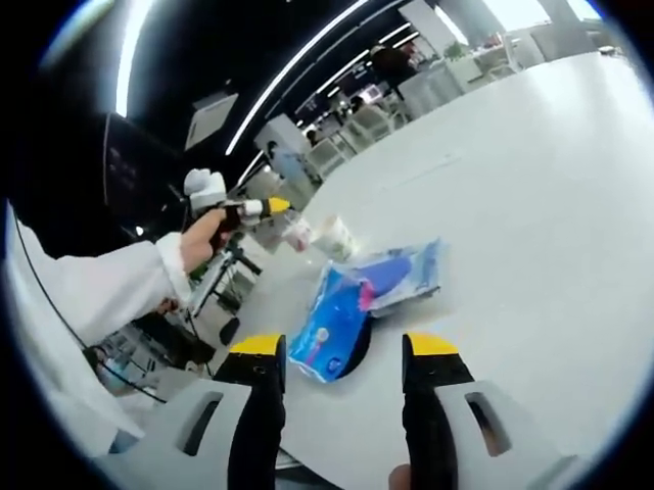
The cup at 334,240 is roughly 0.083 m across.
